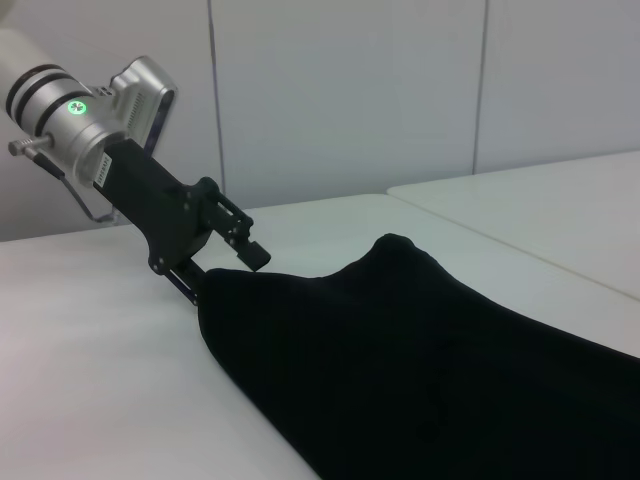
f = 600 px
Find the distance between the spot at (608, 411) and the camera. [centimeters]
approximately 35.6 cm
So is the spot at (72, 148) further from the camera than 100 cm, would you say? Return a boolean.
false
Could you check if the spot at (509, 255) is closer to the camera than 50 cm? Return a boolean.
false
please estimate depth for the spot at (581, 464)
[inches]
approximately 12.4 in
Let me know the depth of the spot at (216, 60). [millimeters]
approximately 780 mm
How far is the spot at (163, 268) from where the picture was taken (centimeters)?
approximately 47.7 cm
